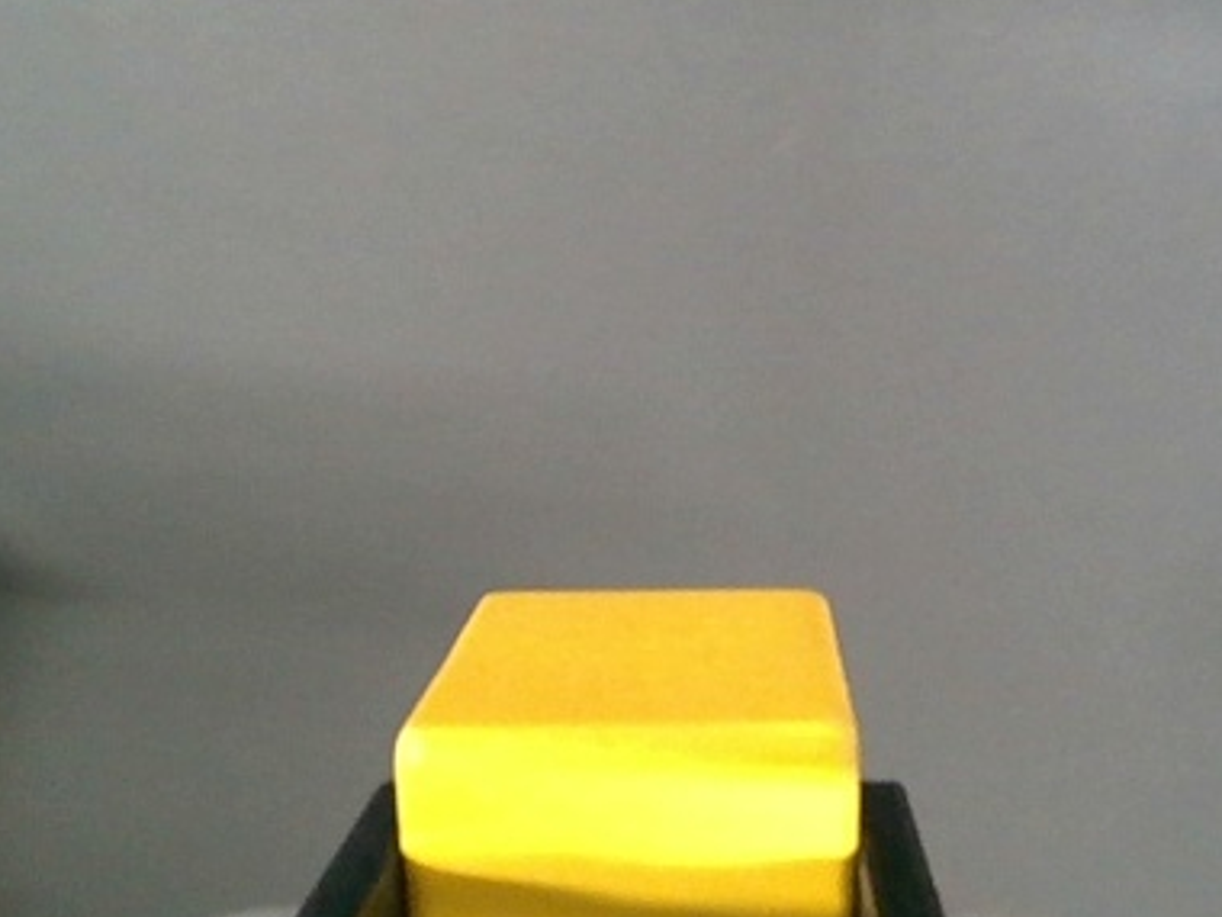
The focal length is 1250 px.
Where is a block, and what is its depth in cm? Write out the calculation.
Position in the image: (628, 764)
Opposite edges: (406, 857), (853, 857)
Apparent size = 853 - 406 = 447 px
Actual size ≈ 4.7 cm
Distance from the camera = focal length × actual size / apparent size = 1250 × 4.7 / 447 = 13.1 cm
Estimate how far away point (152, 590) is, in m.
0.591
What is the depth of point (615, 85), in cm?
51.8
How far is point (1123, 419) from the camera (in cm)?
54.2
